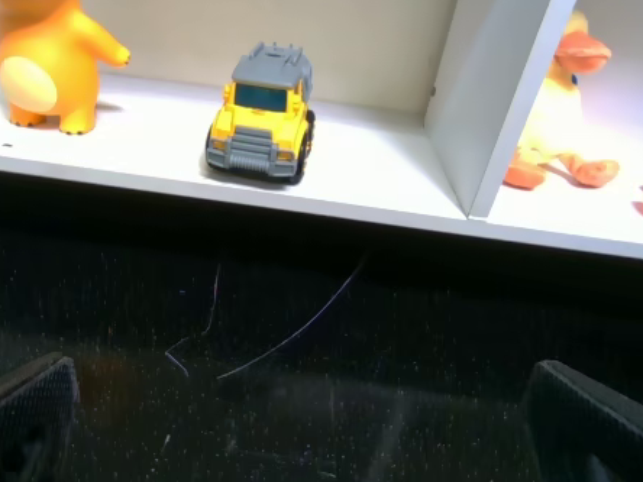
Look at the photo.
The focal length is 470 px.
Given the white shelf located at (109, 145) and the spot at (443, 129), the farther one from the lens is the spot at (443, 129).
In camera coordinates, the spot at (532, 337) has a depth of 36.2 centimeters.
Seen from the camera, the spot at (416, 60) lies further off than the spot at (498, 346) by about 9.0 centimeters.
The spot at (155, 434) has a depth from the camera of 24.1 centimeters.
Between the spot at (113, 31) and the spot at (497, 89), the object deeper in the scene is the spot at (113, 31).
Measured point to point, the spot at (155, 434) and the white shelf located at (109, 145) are 19.4 centimeters apart.
